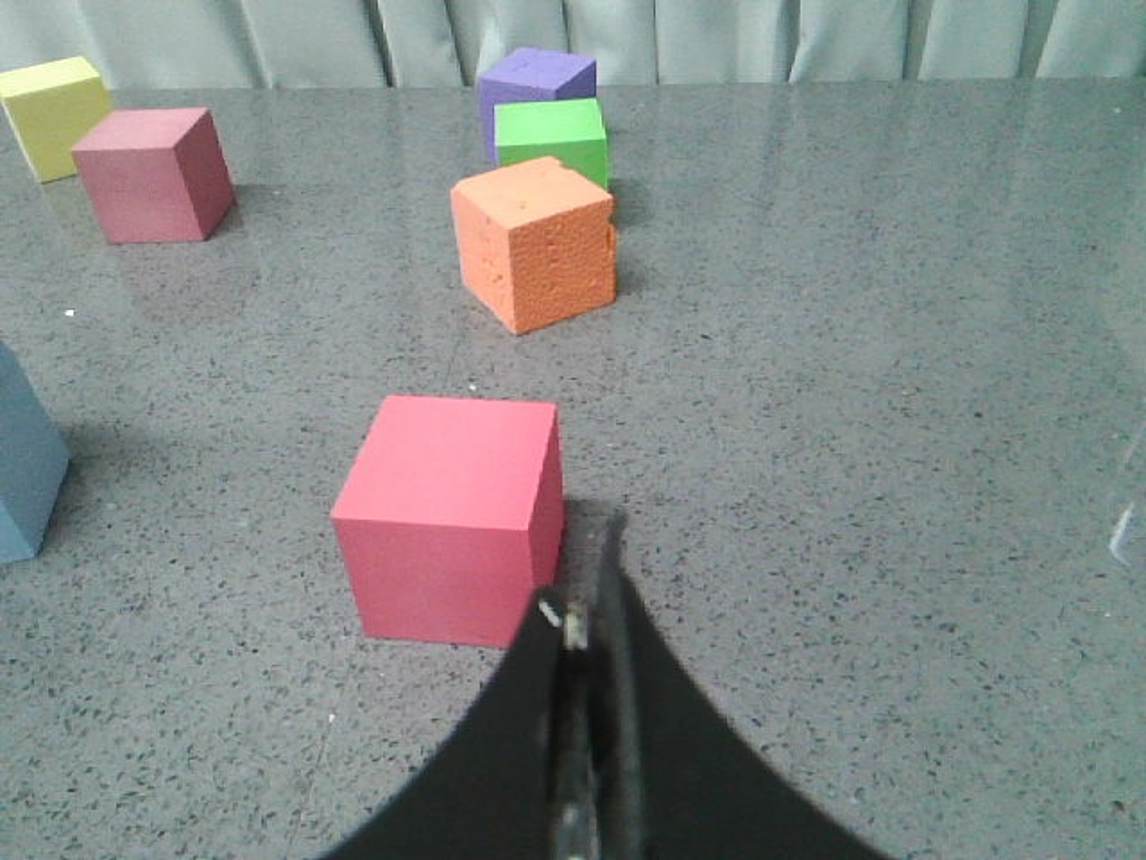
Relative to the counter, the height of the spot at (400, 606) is 18 mm.
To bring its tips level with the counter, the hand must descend 153 mm.
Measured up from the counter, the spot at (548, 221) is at 58 mm.
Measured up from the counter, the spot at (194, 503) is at 0 mm.
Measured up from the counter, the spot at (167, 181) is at 40 mm.
